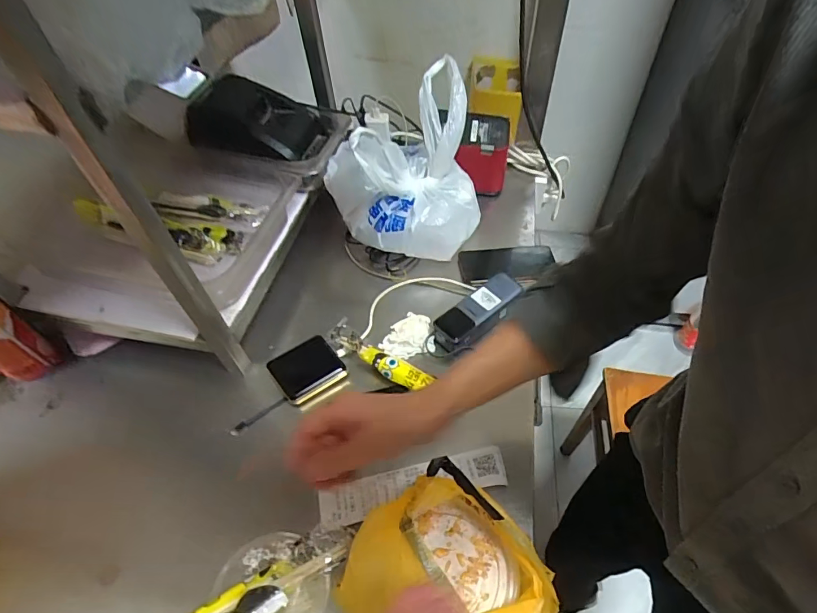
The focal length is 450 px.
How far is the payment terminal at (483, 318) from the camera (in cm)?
70.2
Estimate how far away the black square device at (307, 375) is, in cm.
63.8
